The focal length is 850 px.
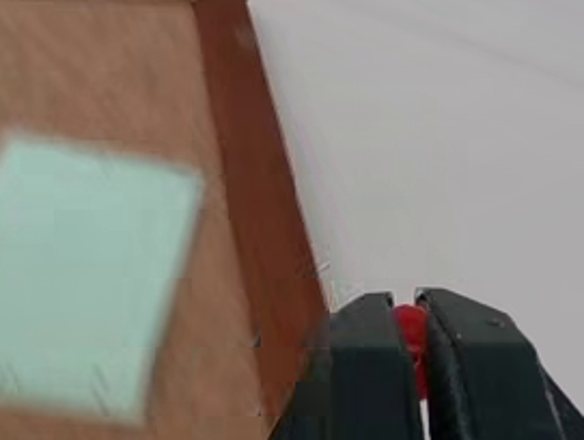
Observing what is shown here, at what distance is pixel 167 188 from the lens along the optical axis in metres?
0.206

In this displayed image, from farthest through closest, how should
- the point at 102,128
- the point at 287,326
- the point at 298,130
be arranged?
the point at 298,130, the point at 102,128, the point at 287,326

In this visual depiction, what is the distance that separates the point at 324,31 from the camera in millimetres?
294

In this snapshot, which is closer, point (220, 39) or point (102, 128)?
point (102, 128)

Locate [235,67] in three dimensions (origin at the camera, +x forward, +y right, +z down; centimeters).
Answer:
(24.7, -1.6, -4.4)

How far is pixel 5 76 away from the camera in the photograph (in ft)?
0.732

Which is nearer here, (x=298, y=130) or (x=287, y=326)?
(x=287, y=326)

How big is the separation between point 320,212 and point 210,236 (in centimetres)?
4.0

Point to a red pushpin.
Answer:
(412, 335)

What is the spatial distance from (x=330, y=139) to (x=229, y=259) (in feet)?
0.233

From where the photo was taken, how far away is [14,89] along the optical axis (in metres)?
0.221

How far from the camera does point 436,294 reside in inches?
3.78

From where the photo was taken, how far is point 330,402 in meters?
0.072

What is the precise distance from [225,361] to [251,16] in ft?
0.435

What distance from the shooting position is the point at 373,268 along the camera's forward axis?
21.7 cm

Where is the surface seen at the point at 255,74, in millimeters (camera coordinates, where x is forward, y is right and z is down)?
(248, -11, -42)

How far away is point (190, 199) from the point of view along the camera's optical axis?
206 millimetres

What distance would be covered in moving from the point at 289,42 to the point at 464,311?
8.18 inches
